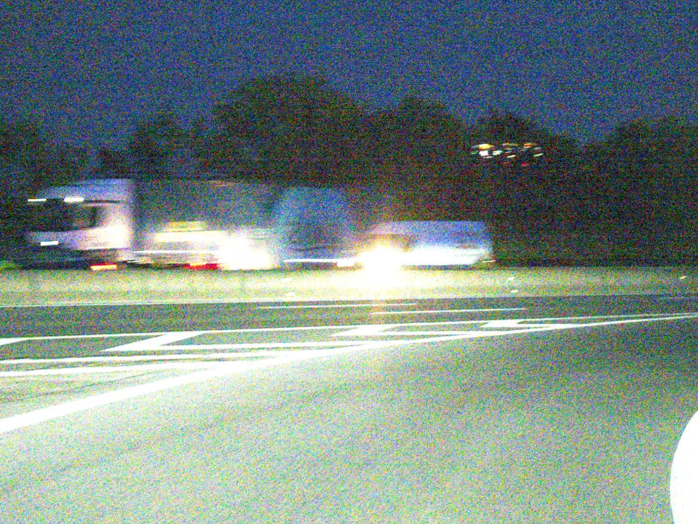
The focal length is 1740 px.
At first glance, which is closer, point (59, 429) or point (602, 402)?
point (59, 429)

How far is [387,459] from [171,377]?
6033 millimetres

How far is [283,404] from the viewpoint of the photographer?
16384 millimetres

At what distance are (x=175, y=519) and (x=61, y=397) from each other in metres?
6.63

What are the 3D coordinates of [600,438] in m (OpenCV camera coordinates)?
(2.13, 1.48, 14.73)

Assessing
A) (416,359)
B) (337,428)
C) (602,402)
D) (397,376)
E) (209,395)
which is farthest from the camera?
(416,359)

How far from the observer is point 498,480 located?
11663 millimetres

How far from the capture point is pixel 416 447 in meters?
13.4

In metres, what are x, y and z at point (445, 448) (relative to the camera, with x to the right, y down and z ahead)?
(0.74, 1.42, 13.37)

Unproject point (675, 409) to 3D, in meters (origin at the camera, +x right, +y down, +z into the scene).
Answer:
(3.31, 1.48, 17.60)

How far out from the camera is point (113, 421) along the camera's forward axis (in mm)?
14226

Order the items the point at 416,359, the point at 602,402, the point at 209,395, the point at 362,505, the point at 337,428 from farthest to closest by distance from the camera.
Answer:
1. the point at 416,359
2. the point at 602,402
3. the point at 209,395
4. the point at 337,428
5. the point at 362,505

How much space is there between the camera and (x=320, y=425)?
48.2 feet

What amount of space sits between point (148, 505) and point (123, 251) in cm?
4101

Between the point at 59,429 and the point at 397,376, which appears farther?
the point at 397,376

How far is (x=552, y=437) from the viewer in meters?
14.6

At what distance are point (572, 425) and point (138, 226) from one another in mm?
45252

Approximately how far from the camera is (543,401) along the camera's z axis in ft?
57.9

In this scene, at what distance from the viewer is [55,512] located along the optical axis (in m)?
9.59

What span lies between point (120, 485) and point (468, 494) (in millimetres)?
2171

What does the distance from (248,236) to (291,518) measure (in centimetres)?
5420

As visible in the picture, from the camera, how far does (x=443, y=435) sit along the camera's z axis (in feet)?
47.2

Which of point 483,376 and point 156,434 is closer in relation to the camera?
point 156,434
